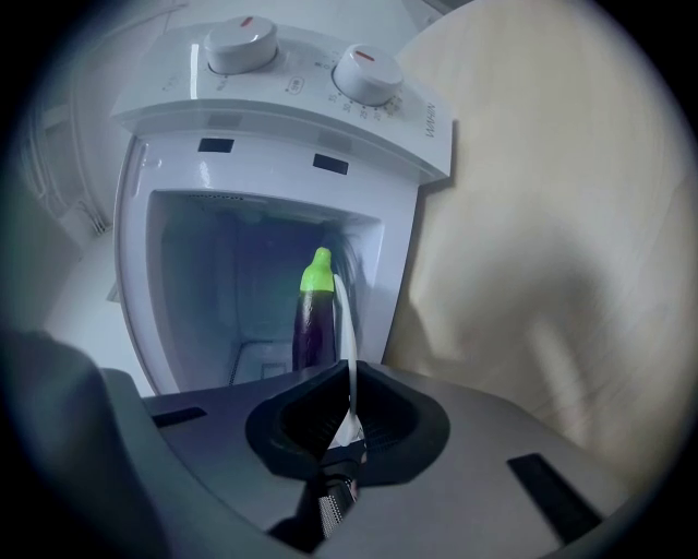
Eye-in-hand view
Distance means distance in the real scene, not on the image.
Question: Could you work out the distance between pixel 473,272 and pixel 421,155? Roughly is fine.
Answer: Approx. 4 in

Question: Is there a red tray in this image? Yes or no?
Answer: No

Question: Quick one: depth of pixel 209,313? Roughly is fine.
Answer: Approx. 9 in

